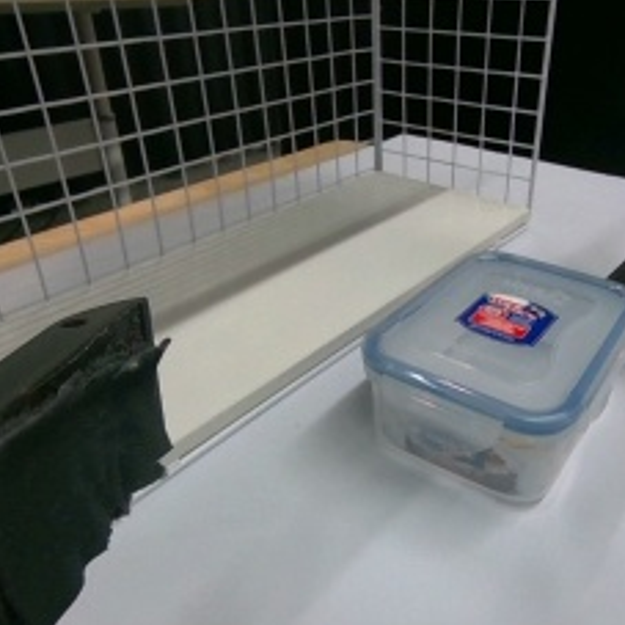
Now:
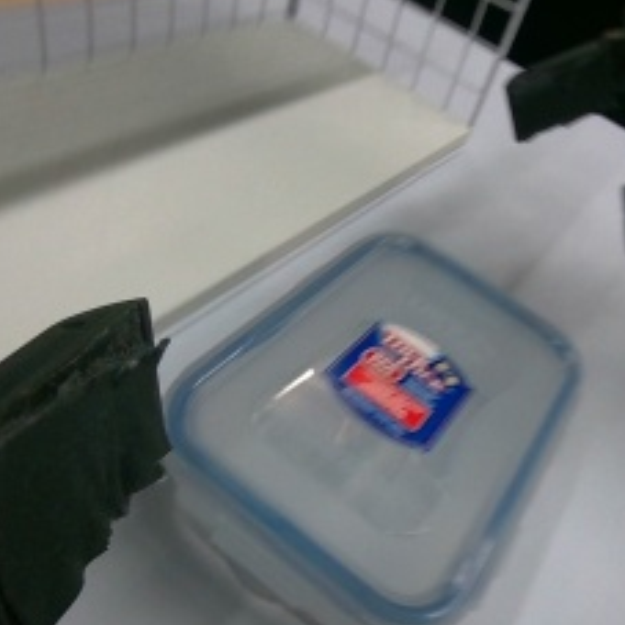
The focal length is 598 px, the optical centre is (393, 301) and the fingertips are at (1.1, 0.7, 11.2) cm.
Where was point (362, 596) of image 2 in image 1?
[505, 412]
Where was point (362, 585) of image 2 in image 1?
[504, 408]
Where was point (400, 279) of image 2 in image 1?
[494, 273]
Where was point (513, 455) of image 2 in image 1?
[597, 346]
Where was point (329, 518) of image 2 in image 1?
[475, 382]
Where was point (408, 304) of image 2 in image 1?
[503, 283]
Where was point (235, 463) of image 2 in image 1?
[411, 363]
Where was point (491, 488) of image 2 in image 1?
[584, 362]
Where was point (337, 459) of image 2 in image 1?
[476, 355]
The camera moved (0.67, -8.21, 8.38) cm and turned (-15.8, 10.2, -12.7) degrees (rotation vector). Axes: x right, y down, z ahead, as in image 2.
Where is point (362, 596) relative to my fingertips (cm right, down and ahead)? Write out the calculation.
Match in image 1: (505, 412)
Lens distortion: small
Corrected for the turn = (505, 412) rotated by (15.8, -10.2, 12.7) degrees = (388, 256)
Shift in y = 256 − 596 = -340 px
Pixels from centre = 256 − 301 = -45 px
Depth = (focal length × move down − pixels from centre × move ahead) / shift = (598 × (-8.21) − (-45) × 8.38) / (-340) = (-4909.58 − (-377.1)) / (-340) = -4532.48 / (-340) = 13.3 cm
Right of the camera = (x − centre x) × depth / focal length = (362 − 393) × 13.3 / 598 = -0.7 cm
Down from the camera = (y − centre y) × depth / focal length = (596 − 301) × 13.3 / 598 = 6.6 cm
From the fingertips = (right, down, depth) − fingertips = (-0.7, 6.6, 13.3) − (1.1, 0.7, 11.2) = (-1.8, 5.9, 2.1) cm
If I closed now, would that point be between the fingertips? no
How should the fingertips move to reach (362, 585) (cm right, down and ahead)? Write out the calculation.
Match in image 1: (504, 408)
Lens distortion: small
Corrected for the turn = (504, 408) rotated by (15.8, -10.2, 12.7) degrees = (388, 252)
Shift in y = 252 − 585 = -333 px
Pixels from centre = 252 − 301 = -49 px
Depth = (focal length × move down − pixels from centre × move ahead) / shift = (598 × (-8.21) − (-49) × 8.38) / (-333) = (-4909.58 − (-410.62)) / (-333) = -4498.96 / (-333) = 13.5 cm
Right of the camera = (x − centre x) × depth / focal length = (362 − 393) × 13.5 / 598 = -0.7 cm
Down from the camera = (y − centre y) × depth / focal length = (585 − 301) × 13.5 / 598 = 6.4 cm
From the fingertips = (right, down, depth) − fingertips = (-0.7, 6.4, 13.5) − (1.1, 0.7, 11.2) = (-1.8, 5.7, 2.3) cm
If I closed now, would that point be between the fingertips? no
